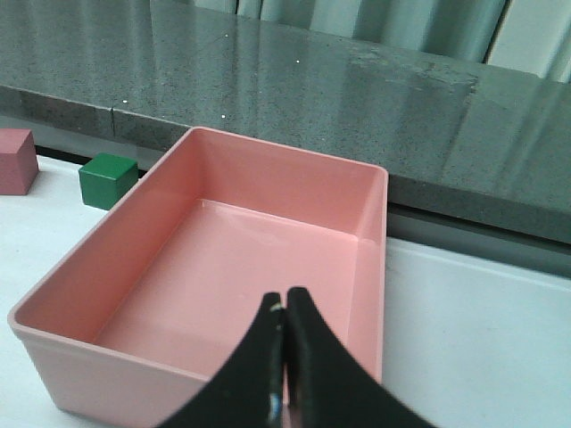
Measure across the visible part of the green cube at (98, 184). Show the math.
Real span ≈ 7.2 cm
Endpoints: (83, 200), (125, 158)
Span in the image = √((125 - 83)² + (200 - 158)²) = 59 px
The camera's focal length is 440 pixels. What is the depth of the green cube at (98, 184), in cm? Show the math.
Distance from the camera = focal length × real span / span in the image = 440 × 7.2 / 59 = 53.7 cm
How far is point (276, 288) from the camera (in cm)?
45.8
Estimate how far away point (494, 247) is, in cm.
54.3
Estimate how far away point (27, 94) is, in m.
0.570
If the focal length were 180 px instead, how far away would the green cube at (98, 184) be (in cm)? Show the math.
Distance from the camera = focal length × real span / span in the image = 180 × 7.2 / 59 = 22.0 cm
